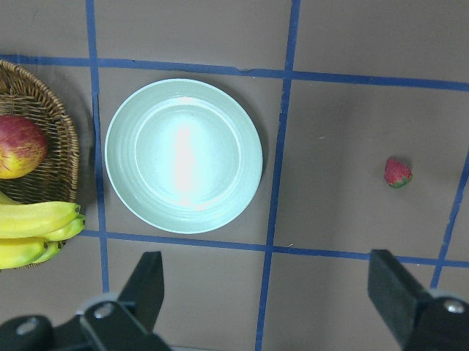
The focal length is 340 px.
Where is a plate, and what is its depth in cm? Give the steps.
Position in the image: (183, 151)
Endpoints: (105, 156), (261, 156)
Size in the image = 261 - 105 = 156 px
Real size: about 19.5 cm
Depth = focal length * real size / size in the image = 340 * 19.5 / 156 = 42.5 cm
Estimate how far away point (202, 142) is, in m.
0.43
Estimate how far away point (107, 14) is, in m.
0.40
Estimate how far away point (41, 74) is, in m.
0.43
